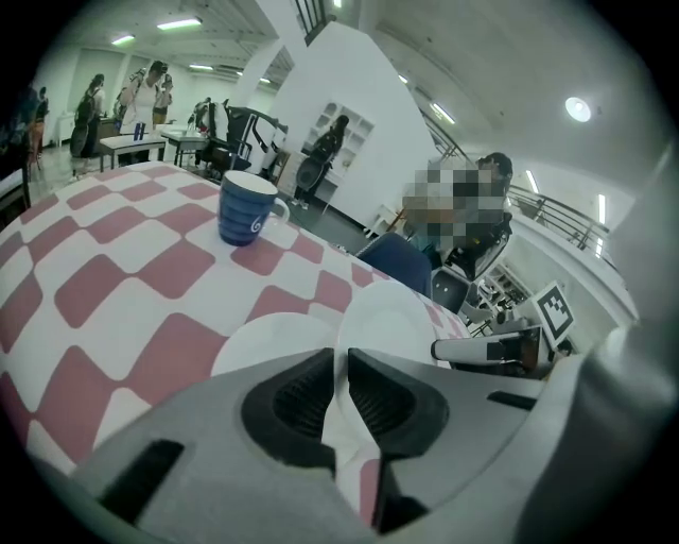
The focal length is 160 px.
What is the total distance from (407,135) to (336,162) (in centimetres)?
150.0

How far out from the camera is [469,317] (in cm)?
158.6

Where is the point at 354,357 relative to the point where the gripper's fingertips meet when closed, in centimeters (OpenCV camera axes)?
(0.1, 0.1, -1.5)

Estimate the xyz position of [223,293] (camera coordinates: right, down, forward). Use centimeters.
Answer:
(-13.1, 2.4, 15.6)

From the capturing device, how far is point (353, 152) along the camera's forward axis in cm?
257.3

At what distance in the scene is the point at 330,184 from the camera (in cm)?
289.1

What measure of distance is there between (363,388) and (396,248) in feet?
1.873

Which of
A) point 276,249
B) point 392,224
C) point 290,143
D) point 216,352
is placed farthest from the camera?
point 290,143

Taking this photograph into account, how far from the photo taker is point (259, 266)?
0.708 ft

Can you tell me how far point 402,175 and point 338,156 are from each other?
1329 millimetres

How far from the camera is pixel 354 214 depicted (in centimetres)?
332.5

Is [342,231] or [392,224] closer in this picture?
[392,224]

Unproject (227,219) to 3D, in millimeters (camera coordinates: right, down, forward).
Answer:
(-146, -68, 178)

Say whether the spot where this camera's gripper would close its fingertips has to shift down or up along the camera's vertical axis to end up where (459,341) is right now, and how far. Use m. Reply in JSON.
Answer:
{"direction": "down", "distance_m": 0.023}

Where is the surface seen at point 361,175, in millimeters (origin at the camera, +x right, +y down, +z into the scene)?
(415, -1880, 2845)

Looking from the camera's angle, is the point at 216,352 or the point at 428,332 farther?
the point at 428,332

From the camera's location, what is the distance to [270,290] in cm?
19.8

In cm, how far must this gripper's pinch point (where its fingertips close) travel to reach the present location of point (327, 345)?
8.2

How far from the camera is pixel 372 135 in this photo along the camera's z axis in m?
2.394

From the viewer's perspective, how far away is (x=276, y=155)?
2289 millimetres

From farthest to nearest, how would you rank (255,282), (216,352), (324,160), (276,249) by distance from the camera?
1. (324,160)
2. (276,249)
3. (255,282)
4. (216,352)

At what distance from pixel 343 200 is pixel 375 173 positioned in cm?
83.0

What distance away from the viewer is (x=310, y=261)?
0.294 m

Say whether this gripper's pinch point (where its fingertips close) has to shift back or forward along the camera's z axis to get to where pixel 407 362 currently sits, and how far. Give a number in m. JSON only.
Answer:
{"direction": "back", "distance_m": 0.028}

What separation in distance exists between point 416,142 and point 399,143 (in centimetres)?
37.4

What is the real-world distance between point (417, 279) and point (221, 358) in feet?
2.248

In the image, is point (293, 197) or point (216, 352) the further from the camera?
point (293, 197)
